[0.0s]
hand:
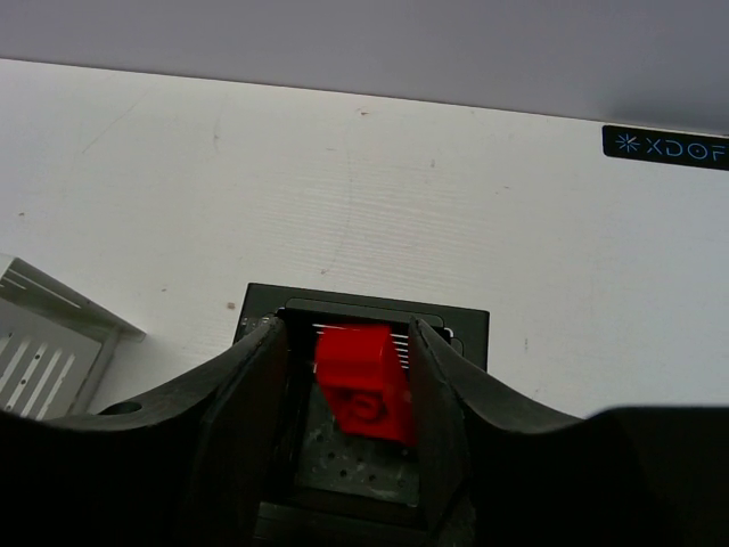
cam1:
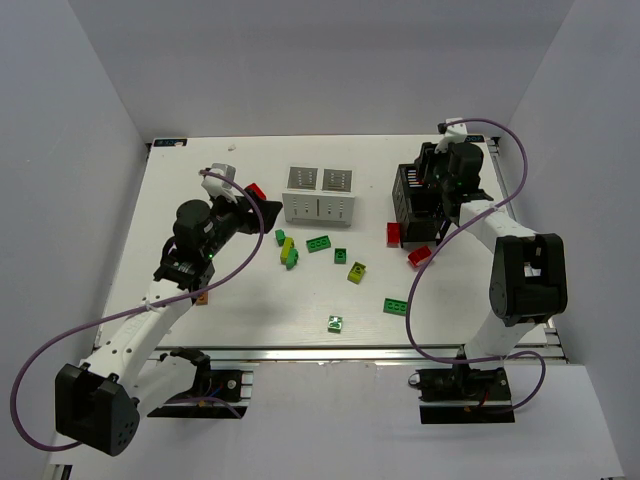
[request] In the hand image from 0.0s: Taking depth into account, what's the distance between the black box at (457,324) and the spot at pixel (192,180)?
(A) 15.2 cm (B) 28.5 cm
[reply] (B) 28.5 cm
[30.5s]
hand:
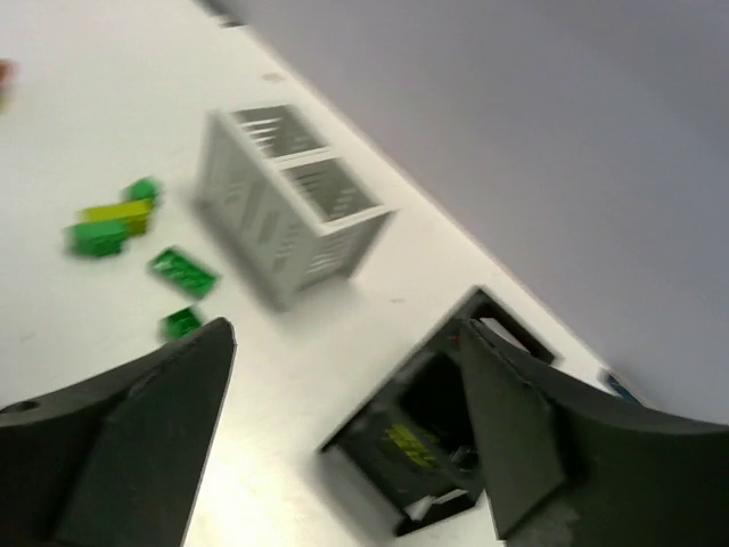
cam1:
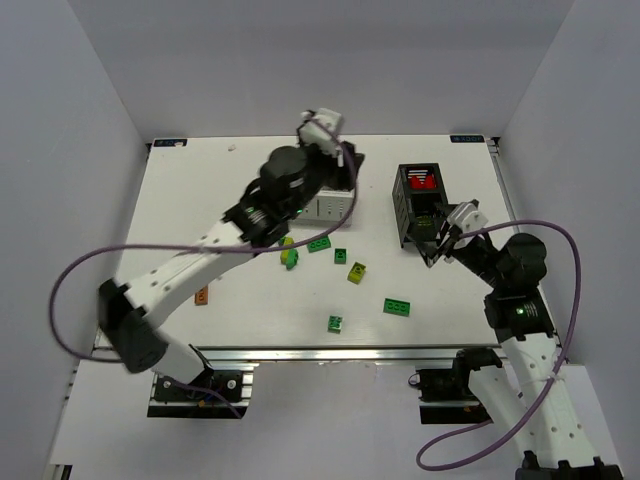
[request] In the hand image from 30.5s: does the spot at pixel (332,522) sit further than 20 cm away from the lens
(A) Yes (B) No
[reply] (A) Yes
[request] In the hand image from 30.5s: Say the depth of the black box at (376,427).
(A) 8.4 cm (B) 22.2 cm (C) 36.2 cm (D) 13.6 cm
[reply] (C) 36.2 cm
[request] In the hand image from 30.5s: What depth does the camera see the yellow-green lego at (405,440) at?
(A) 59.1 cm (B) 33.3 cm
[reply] (B) 33.3 cm
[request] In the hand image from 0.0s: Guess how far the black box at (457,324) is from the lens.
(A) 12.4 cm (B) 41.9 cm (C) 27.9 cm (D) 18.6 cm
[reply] (D) 18.6 cm
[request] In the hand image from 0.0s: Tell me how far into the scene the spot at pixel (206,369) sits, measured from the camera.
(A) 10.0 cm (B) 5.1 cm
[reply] (A) 10.0 cm
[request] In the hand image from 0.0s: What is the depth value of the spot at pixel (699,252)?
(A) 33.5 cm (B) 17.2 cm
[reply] (A) 33.5 cm
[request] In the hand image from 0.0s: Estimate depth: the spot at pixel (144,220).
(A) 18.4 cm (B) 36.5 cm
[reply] (B) 36.5 cm
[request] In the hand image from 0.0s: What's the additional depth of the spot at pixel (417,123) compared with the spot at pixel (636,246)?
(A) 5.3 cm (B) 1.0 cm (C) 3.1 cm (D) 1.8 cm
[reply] (A) 5.3 cm
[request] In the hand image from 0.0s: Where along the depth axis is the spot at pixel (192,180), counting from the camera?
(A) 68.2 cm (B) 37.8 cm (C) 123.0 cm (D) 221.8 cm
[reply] (B) 37.8 cm
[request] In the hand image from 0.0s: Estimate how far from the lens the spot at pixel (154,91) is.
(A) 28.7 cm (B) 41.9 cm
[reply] (B) 41.9 cm
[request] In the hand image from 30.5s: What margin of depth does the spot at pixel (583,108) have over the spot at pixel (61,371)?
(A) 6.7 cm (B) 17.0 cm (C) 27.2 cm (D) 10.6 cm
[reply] (B) 17.0 cm
